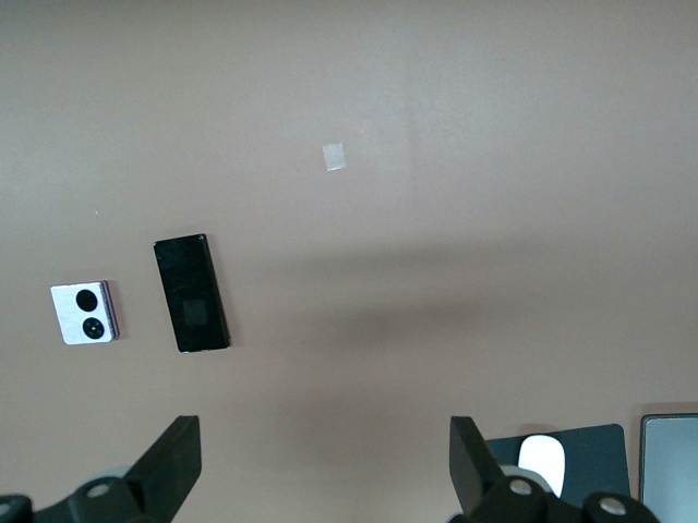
Question: How far are the spot at pixel (x=158, y=211) and the lavender phone at (x=82, y=314) from each other?
Answer: 18.4 cm

Question: Is the lavender phone at (x=82, y=314) in excess of 23 cm from the lens?
Answer: Yes

Question: What's the z-distance of the spot at pixel (x=39, y=454) from the camera?
Answer: 64.6 cm

Question: Looking at this photo, what's the depth of the spot at pixel (x=584, y=147)?
Answer: 48.3 cm

Question: camera to the spot at pixel (x=36, y=81) distance pls
Answer: 52.9 cm

Question: what depth is the spot at pixel (x=462, y=202) at
Answer: 50.9 cm

Question: What's the distance to the spot at pixel (x=176, y=108) from the camera position?
Answer: 51.9 cm

Question: What depth does the camera see the spot at pixel (x=158, y=211) at?
Answer: 55.0 cm

